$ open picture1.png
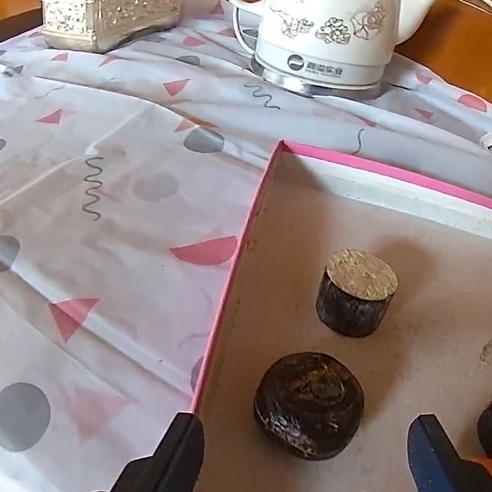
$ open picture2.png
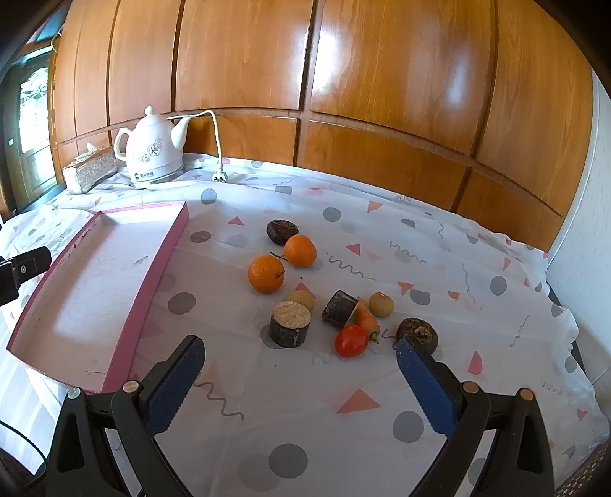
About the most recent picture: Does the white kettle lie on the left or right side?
left
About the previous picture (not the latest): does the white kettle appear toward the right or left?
right
